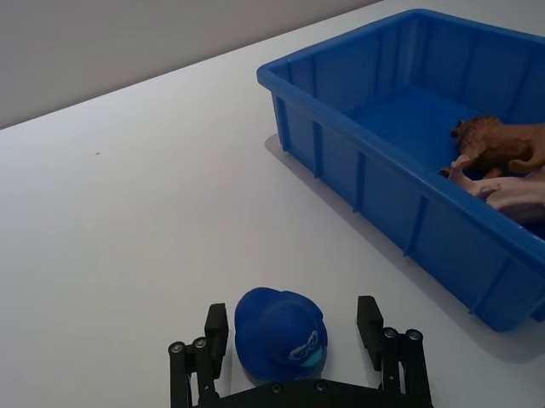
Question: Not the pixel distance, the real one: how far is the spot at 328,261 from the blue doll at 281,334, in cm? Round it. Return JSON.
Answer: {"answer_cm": 8}

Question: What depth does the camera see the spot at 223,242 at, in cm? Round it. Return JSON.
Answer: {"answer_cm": 23}

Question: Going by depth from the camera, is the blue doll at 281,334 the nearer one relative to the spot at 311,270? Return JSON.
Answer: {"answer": true}

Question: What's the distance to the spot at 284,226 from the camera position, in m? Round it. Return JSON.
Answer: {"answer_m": 0.24}

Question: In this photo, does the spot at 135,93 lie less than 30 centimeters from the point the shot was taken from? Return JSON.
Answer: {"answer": false}

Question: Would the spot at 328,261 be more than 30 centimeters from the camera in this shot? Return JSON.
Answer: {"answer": false}

